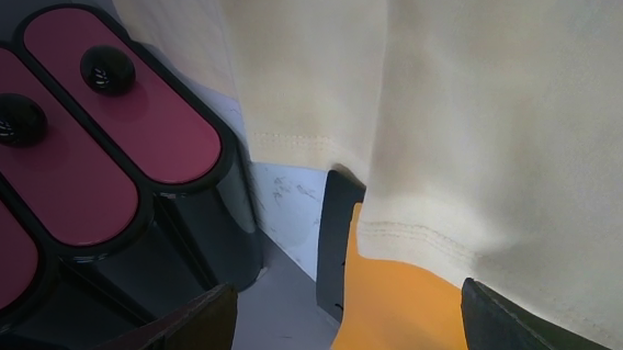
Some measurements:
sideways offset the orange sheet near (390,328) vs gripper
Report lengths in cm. To line the gripper up with the orange sheet near (390,328), it needs to move 2.6 centimetres right.
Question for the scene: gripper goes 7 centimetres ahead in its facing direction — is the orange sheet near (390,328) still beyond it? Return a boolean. false
